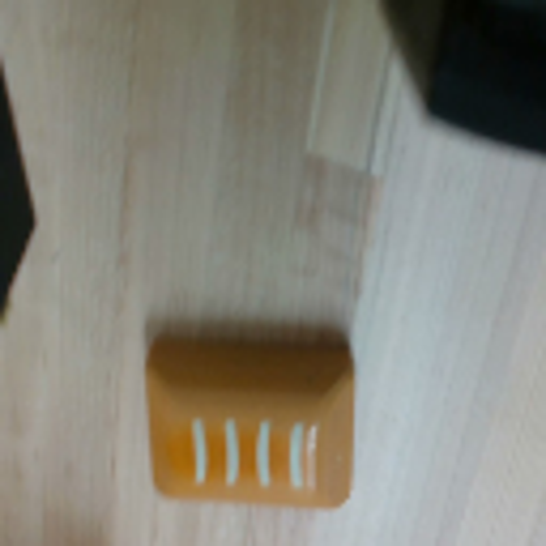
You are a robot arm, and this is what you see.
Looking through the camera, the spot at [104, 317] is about 237 mm away.
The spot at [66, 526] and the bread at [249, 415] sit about 121 mm from each other.
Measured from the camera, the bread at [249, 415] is 222 mm away.
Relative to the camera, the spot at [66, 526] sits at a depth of 273 mm.
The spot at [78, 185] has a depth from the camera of 221 mm.
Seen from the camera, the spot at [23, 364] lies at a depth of 248 mm.
